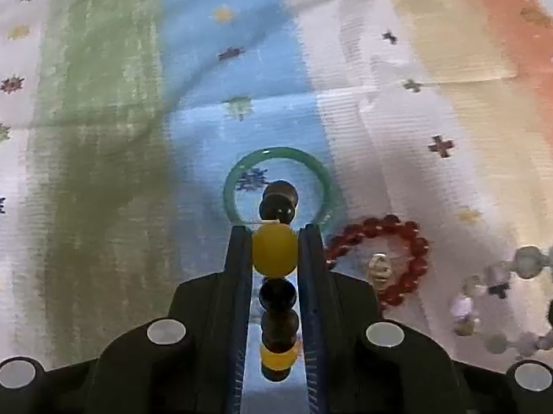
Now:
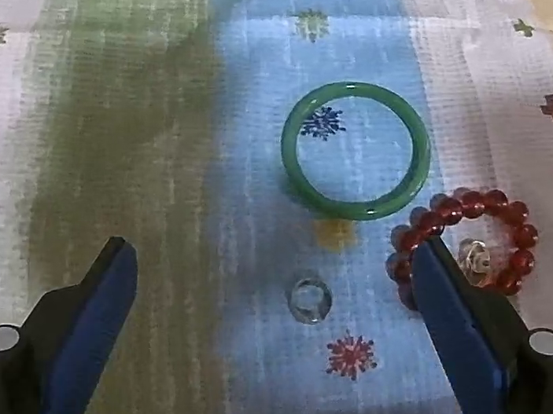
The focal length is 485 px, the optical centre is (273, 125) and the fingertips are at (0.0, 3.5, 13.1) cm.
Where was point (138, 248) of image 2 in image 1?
[125, 282]
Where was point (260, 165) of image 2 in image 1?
[209, 216]
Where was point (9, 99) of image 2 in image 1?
[17, 181]
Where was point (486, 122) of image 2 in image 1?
[382, 164]
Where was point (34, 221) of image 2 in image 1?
[47, 268]
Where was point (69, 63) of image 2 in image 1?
[61, 151]
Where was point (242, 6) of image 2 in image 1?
[186, 98]
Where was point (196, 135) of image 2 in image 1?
[159, 198]
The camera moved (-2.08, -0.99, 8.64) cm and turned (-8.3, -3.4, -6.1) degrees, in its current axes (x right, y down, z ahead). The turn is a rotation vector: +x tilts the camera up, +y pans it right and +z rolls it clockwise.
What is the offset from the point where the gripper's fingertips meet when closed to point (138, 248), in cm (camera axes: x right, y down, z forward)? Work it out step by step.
In image 1: (125, 282)
Lens distortion: too large to triangulate
Depth ~ 20.6 cm
Right of the camera ~ -6.0 cm
Down from the camera ~ 5.5 cm
From the fingertips = (right, down, depth) - fingertips = (-6.0, 5.5, 20.6) - (0.0, 3.5, 13.1) = (-6.0, 2.0, 7.5) cm
Between the fingers? no
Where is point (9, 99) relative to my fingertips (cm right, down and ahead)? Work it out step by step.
In image 1: (17, 181)
Lens distortion: too large to triangulate
Depth ~ 23.5 cm
Right of the camera ~ -14.4 cm
Down from the camera ~ -1.4 cm
From the fingertips = (right, down, depth) - fingertips = (-14.4, -1.4, 23.5) - (0.0, 3.5, 13.1) = (-14.4, -4.9, 10.4) cm
Between the fingers? no
